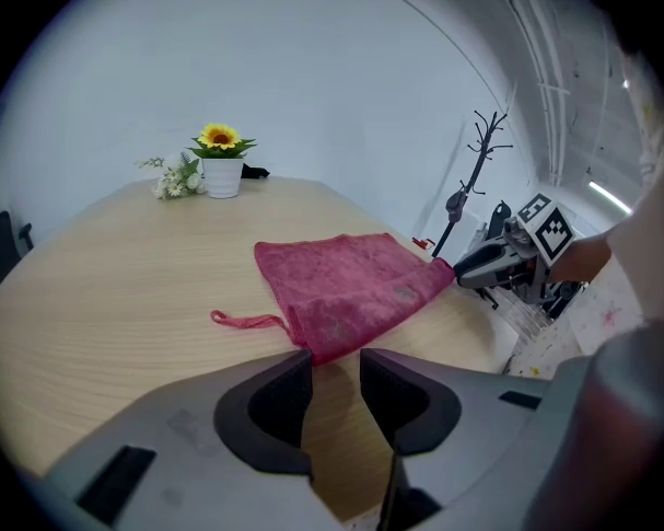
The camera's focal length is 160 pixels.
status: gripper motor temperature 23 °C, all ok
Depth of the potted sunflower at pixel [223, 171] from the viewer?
Around 31.7 centimetres.
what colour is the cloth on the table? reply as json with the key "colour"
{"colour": "pink"}
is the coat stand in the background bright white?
no, it's dark
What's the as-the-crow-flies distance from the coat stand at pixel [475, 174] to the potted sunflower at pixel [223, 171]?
Around 163.8 centimetres.
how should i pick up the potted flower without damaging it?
grip the pot, not the petals
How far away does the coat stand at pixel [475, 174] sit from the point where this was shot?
Around 98.4 centimetres.
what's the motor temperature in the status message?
the gripper motor is at 23 °c.
